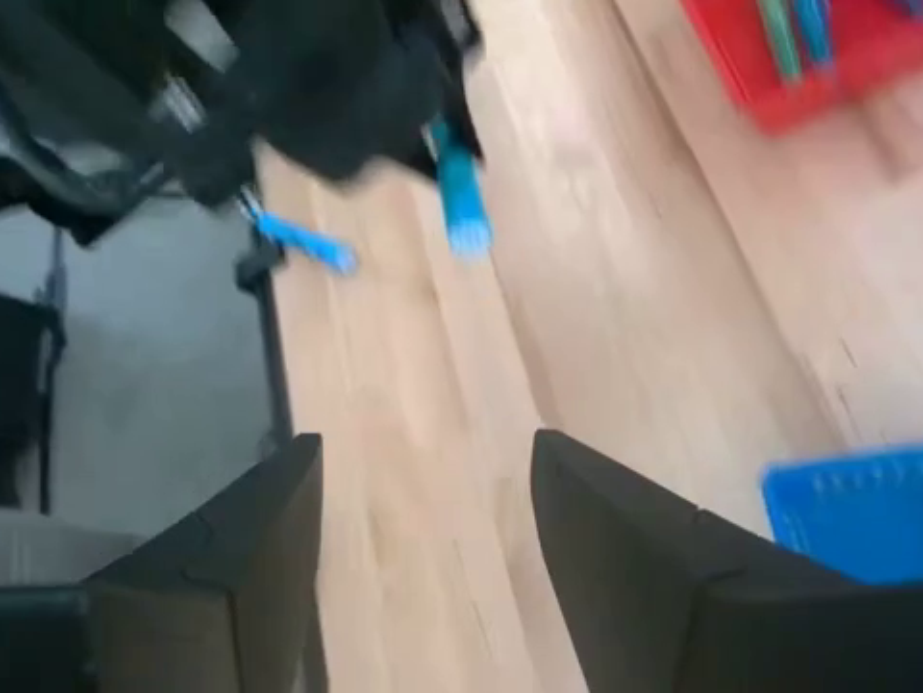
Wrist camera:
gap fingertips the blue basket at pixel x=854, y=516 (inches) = 11.2
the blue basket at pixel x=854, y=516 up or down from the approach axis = down
